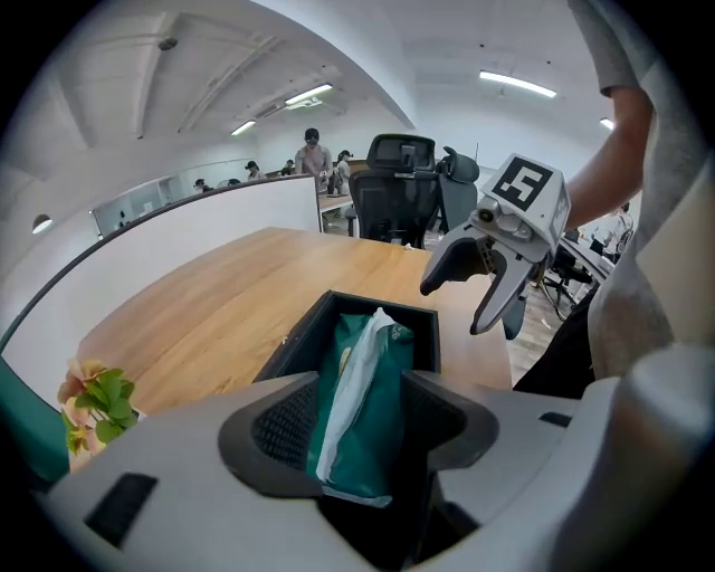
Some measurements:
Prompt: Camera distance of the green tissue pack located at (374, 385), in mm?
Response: 107 mm

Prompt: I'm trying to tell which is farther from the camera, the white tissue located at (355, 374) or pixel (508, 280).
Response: pixel (508, 280)

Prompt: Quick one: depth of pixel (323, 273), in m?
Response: 0.417 m

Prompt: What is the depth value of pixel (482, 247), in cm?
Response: 18.9 cm

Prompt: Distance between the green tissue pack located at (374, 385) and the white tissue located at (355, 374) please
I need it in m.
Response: 0.015 m

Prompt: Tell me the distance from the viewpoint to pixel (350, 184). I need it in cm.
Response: 78.8 cm

